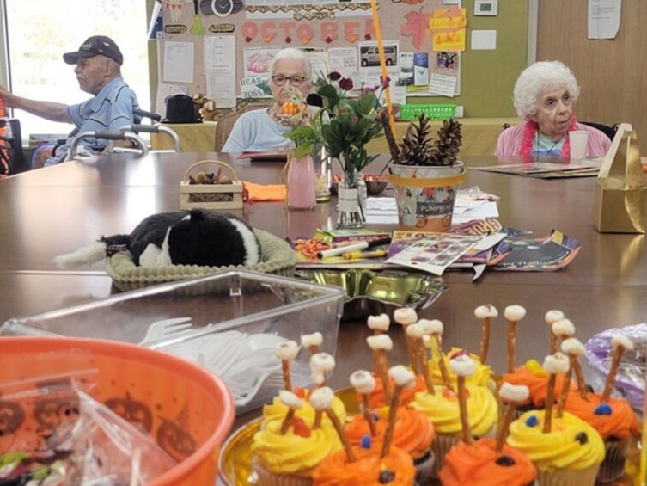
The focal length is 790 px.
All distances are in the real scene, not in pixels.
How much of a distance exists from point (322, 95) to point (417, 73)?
381 centimetres

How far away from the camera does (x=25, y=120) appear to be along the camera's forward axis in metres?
6.11

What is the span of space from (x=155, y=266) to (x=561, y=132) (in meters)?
2.68

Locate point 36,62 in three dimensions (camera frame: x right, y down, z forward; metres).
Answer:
(-2.21, -1.39, 6.01)

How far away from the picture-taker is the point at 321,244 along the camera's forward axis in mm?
1278

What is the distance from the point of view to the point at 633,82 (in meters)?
5.10

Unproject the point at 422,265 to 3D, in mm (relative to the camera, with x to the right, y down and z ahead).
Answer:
(139, 32, 1131)

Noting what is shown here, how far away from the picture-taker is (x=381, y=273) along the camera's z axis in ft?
3.34

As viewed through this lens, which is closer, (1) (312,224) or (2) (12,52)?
(1) (312,224)

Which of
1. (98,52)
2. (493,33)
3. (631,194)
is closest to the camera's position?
(631,194)

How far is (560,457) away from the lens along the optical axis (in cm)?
44

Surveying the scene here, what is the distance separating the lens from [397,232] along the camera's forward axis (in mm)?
1343

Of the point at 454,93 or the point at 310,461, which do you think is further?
the point at 454,93

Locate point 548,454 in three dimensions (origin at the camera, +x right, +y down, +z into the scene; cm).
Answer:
(12, 12, 44)

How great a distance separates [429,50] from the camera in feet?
17.0

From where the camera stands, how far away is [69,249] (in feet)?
4.39

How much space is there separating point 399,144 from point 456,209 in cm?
24

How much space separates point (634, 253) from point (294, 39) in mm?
4227

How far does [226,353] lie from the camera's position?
66 cm

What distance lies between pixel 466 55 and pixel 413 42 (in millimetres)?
359

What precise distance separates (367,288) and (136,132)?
294 cm

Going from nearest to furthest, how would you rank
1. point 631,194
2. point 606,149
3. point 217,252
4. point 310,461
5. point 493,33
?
1. point 310,461
2. point 217,252
3. point 631,194
4. point 606,149
5. point 493,33

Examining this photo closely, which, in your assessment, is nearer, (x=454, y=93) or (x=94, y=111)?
(x=94, y=111)
